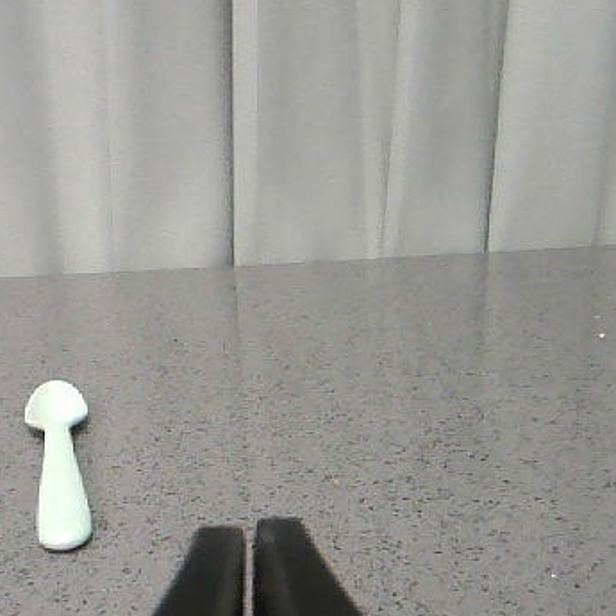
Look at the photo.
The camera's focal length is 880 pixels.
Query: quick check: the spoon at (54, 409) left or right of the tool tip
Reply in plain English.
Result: My answer: left.
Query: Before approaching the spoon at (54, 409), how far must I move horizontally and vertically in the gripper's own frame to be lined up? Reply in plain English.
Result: Move the gripper 0.094 metres left and 0.123 metres down.
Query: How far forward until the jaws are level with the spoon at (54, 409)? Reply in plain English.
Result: 0.320 metres.
